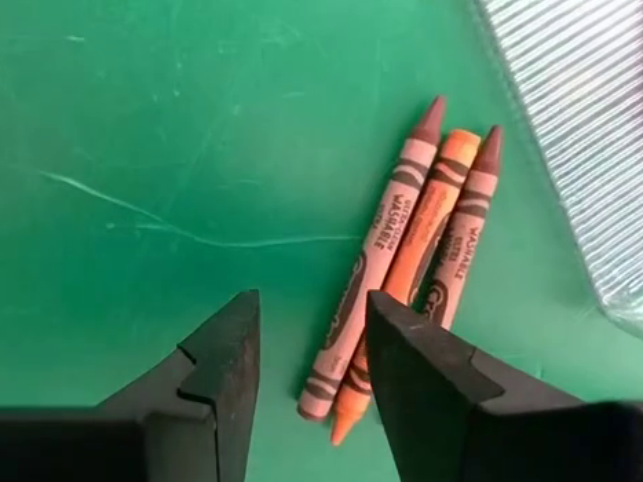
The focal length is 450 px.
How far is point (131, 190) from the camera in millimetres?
105

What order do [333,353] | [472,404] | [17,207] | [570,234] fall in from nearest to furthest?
[472,404]
[17,207]
[333,353]
[570,234]

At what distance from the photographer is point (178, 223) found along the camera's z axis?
11.0 cm

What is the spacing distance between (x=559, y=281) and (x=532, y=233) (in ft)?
0.063

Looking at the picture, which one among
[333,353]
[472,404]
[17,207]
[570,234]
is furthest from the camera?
[570,234]

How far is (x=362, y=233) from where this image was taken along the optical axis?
0.124 metres

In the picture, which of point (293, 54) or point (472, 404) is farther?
point (293, 54)

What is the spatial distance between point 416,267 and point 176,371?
0.248 feet

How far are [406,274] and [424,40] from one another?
6.2 centimetres

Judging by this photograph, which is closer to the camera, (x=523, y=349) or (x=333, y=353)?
(x=333, y=353)

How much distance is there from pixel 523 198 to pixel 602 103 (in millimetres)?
35

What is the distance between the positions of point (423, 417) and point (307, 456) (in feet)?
0.218

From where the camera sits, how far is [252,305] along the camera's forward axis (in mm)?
94

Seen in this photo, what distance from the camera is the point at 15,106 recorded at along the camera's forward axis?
0.095 meters

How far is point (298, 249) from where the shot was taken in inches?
4.72

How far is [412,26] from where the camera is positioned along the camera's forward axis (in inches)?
4.65

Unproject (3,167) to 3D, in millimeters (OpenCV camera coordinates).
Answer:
(-74, -17, 96)

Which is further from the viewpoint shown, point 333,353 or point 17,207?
point 333,353

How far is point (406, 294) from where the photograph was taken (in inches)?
4.87

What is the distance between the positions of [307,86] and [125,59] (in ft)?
0.145

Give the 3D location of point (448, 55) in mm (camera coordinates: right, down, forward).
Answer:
(33, -49, 122)

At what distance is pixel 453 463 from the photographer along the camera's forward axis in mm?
69

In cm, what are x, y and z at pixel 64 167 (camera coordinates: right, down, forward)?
(-6.1, -1.7, 10.0)
